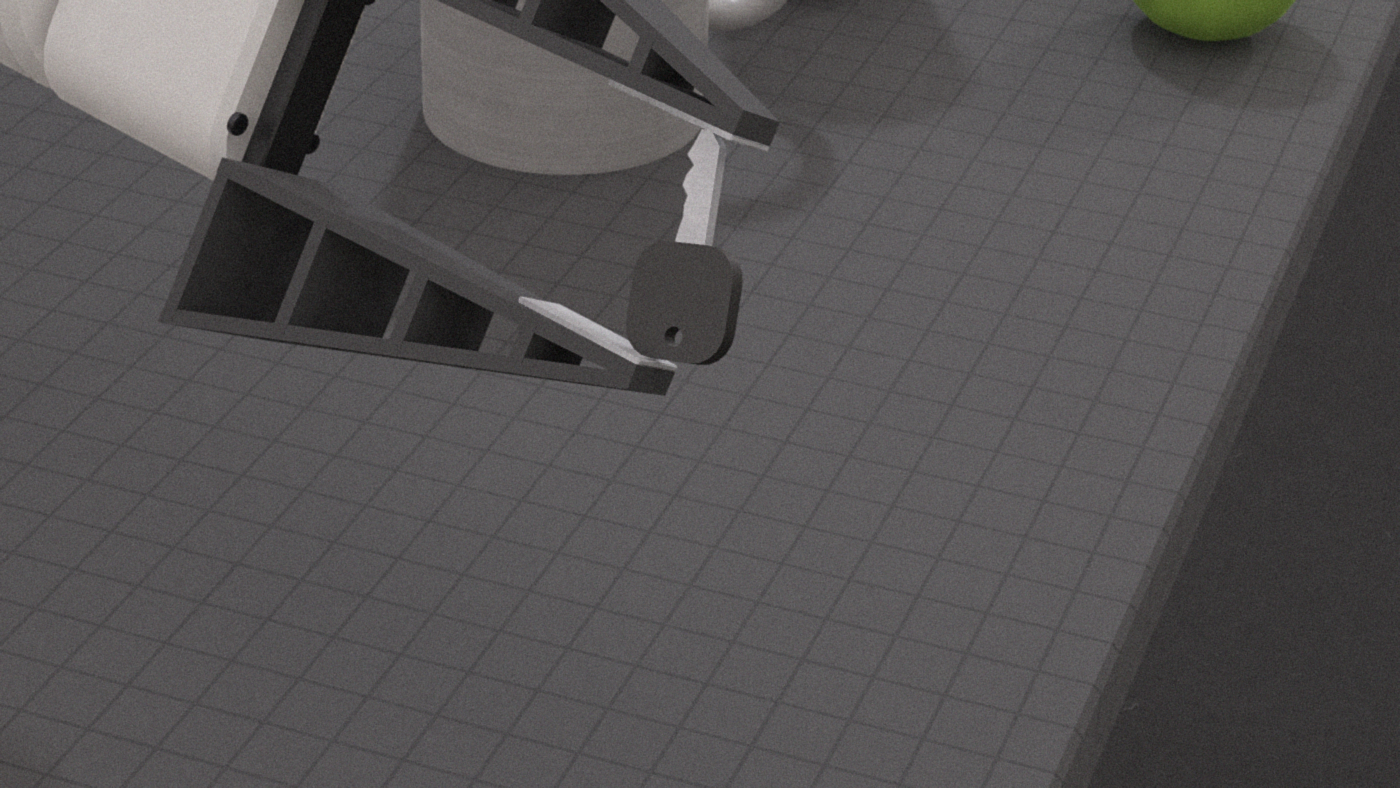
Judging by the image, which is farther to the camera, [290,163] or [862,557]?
[862,557]

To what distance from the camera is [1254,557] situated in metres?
2.266

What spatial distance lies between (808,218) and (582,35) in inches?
10.23

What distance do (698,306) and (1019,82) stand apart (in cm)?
38.2

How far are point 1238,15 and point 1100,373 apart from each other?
7.81 inches

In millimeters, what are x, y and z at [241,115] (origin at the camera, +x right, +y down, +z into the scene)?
(-94, -57, 607)

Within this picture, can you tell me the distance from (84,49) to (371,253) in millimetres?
82

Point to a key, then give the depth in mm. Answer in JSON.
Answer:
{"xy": [688, 275], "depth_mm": 558}

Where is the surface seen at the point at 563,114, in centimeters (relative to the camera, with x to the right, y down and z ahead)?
(-3.9, -8.0, 84.6)

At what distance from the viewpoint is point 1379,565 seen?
2262mm

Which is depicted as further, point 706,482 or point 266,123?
point 706,482

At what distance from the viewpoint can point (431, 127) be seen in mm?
876

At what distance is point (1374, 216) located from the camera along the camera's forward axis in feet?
8.997

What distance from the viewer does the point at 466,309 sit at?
0.591 meters

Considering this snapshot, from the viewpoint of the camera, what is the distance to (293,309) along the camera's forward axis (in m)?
0.591

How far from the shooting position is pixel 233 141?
0.611 m

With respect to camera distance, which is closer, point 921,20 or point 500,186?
point 500,186

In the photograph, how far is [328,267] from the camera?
59.5cm
